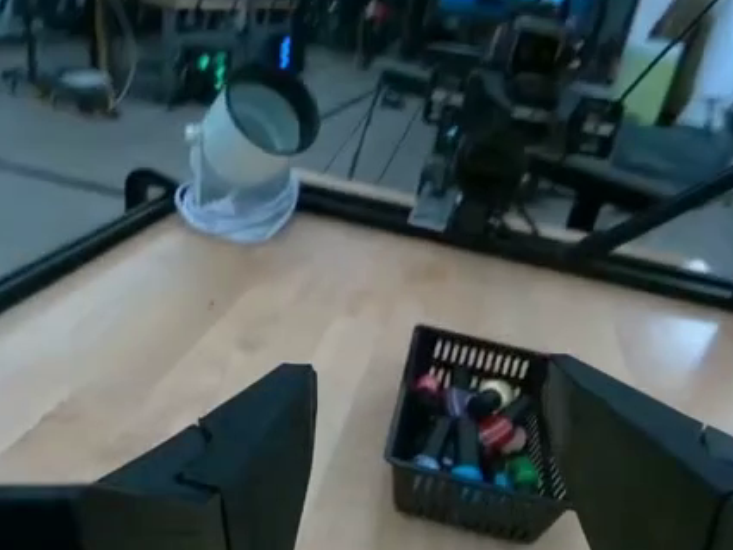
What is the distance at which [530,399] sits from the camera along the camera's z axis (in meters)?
0.419

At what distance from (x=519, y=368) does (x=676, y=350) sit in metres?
0.252

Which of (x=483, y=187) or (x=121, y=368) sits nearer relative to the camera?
(x=121, y=368)

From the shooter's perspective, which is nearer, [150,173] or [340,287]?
[340,287]

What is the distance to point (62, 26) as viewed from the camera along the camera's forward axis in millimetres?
4131

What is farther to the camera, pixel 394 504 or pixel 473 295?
pixel 473 295

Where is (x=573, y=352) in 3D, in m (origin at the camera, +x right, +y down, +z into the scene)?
(0.203, 0.076, 0.544)

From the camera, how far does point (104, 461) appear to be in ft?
1.143

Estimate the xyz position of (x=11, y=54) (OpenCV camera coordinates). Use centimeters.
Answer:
(-286.3, -177.9, 451.5)

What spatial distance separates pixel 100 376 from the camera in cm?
41.5

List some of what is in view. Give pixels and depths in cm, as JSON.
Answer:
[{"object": "tray", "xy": [463, 504], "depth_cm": 32.6}, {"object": "bottles", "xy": [475, 425], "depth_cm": 37.9}]

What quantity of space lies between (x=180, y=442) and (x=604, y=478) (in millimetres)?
60

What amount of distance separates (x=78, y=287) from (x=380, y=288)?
0.961 ft

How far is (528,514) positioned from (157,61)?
459.3 cm

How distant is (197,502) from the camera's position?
0.177 ft

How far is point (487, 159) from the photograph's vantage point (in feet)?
2.238

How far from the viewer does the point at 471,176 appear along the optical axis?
706 mm

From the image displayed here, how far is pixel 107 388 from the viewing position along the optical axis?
1.329 ft
